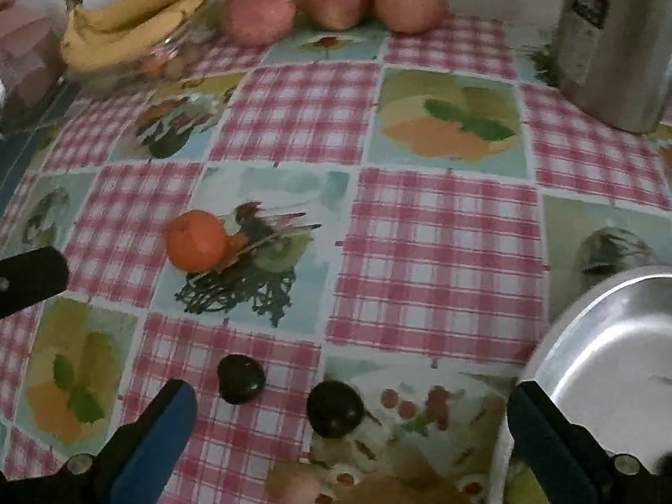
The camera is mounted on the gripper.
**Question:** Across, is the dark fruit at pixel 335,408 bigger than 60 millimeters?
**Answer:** Nope

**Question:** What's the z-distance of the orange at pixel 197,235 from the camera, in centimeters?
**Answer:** Looks like 21.3 centimeters.

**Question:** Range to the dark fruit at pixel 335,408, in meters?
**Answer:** Its depth is about 0.173 meters.

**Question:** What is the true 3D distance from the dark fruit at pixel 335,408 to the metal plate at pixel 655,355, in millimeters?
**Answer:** roughly 195 millimeters

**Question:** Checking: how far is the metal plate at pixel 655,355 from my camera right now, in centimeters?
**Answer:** Around 17.4 centimeters.

